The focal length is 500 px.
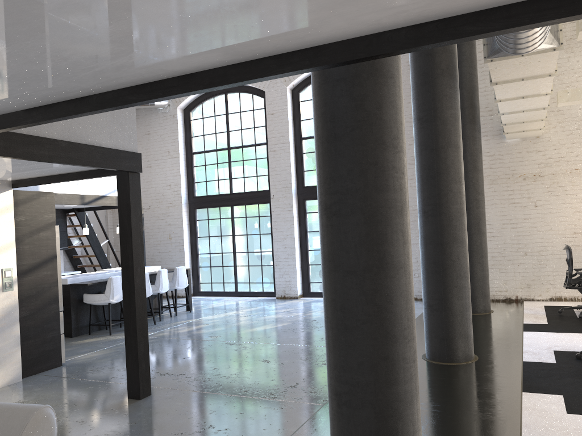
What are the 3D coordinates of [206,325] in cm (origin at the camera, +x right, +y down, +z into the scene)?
(-144, 170, 862)

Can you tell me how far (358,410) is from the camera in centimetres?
273

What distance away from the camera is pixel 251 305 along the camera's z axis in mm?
10664

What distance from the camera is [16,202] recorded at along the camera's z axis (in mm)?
5864

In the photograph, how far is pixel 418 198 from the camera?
575 cm

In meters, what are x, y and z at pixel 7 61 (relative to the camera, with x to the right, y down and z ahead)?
(-1.12, -0.65, 2.00)

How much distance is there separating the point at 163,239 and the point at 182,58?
11.1m

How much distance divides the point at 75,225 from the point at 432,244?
8.85 meters

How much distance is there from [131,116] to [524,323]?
20.0 ft

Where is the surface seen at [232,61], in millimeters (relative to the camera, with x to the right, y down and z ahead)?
(-249, -697, 2129)

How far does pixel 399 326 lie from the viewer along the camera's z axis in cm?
274

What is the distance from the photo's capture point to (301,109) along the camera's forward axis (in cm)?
1146

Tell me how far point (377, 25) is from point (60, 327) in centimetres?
589

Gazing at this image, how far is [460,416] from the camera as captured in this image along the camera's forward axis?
4.01 m

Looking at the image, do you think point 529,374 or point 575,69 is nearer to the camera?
point 529,374

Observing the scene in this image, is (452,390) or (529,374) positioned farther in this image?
(529,374)

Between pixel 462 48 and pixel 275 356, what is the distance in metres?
5.87

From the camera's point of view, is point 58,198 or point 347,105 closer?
point 347,105

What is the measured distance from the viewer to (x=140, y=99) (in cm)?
238

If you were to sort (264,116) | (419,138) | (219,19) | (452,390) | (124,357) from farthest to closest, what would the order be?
(264,116) > (124,357) > (419,138) > (452,390) > (219,19)

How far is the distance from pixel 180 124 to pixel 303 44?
11.2 metres

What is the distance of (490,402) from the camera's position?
169 inches

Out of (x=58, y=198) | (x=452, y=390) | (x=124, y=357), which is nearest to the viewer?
(x=452, y=390)
